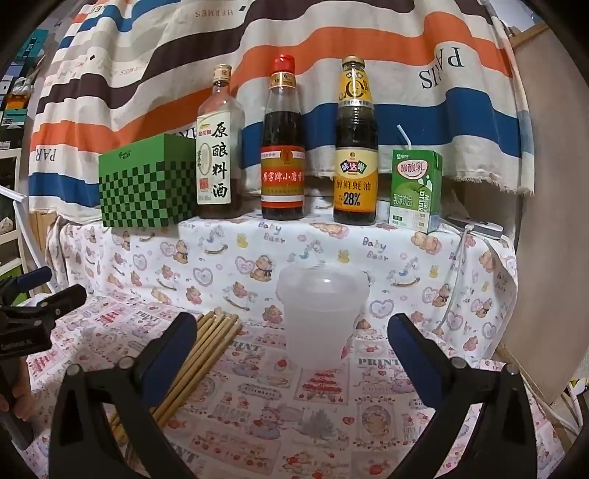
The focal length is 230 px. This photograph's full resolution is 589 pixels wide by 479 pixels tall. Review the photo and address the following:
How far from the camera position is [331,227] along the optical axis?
0.273m

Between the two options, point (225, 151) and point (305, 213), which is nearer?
point (225, 151)

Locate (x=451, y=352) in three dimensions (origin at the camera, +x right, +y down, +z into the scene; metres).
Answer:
(0.200, 0.132, 0.211)

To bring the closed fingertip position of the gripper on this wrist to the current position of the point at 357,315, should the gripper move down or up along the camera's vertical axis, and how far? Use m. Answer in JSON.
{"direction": "down", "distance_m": 0.029}

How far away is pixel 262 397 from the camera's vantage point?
0.610 ft

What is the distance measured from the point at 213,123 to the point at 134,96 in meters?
0.214

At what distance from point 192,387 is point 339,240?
23.8 centimetres

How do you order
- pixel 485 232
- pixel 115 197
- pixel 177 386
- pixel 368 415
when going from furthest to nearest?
1. pixel 115 197
2. pixel 485 232
3. pixel 177 386
4. pixel 368 415

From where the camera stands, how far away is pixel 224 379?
20.5cm

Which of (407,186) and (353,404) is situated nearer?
(353,404)

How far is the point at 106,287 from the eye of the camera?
35.6 centimetres

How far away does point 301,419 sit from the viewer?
0.526 feet

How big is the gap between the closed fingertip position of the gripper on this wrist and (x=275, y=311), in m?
0.196

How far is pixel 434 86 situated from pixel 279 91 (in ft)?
0.787

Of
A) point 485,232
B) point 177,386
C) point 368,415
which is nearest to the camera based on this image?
point 368,415

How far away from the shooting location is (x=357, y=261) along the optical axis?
27.5 centimetres

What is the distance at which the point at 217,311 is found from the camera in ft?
1.084

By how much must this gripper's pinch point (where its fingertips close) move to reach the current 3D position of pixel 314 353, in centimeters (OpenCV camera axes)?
(2.2, 7.3, 9.0)

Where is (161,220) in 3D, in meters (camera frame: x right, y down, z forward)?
(-0.186, -0.040, 0.278)

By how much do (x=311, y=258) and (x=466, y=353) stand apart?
1.112 feet

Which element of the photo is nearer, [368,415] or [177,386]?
[368,415]

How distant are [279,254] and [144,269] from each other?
24.7cm

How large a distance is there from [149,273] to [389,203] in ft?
1.398

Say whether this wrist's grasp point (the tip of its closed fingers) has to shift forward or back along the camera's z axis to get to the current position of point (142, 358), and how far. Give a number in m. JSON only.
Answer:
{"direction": "back", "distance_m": 0.069}

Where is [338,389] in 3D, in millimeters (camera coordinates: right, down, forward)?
(47, 145, 196)

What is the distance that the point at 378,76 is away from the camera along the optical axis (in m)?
0.246

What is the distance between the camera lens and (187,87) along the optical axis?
306 millimetres
